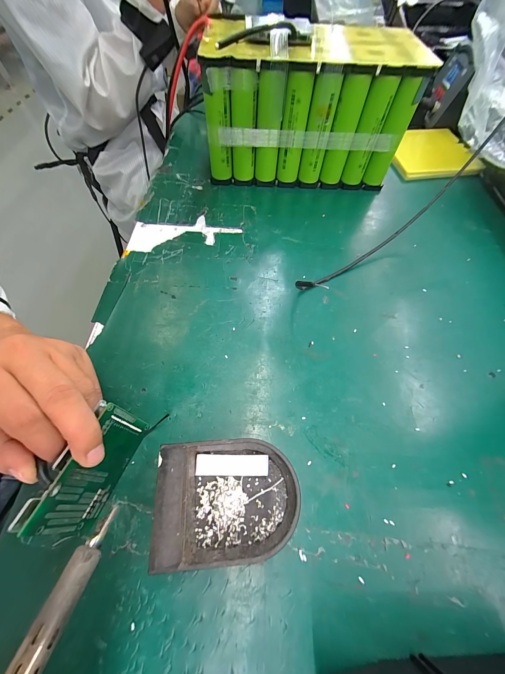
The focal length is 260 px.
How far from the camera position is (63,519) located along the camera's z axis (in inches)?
6.56

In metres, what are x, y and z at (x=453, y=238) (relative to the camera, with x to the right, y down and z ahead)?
(0.280, -0.137, 0.360)

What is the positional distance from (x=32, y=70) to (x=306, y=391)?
84.5 centimetres

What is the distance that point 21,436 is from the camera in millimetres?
151

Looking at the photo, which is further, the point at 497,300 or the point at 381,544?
the point at 497,300

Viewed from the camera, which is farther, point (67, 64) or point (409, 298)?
point (67, 64)

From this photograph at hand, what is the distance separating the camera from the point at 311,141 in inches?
14.25

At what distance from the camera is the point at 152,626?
6.63 inches

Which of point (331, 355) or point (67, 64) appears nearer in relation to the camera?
point (331, 355)

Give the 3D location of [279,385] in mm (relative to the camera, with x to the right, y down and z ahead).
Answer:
(26, 47, 252)

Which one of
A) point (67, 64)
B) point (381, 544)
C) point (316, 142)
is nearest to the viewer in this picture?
point (381, 544)

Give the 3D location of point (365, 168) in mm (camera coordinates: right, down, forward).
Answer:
(173, -258, 397)

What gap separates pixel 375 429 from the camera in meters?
0.234

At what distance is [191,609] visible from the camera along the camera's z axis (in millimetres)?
173

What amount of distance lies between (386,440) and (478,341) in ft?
0.530

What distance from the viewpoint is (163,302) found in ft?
0.966

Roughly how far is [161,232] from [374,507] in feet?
1.269

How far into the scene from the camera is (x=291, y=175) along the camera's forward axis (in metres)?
0.403

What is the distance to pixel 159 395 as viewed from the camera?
24.3 cm

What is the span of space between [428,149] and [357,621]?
0.692 metres

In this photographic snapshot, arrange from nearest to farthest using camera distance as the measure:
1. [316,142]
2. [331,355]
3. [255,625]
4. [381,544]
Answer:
[255,625] < [381,544] < [331,355] < [316,142]

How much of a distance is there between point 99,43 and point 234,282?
518mm

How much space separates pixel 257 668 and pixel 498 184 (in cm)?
68.7
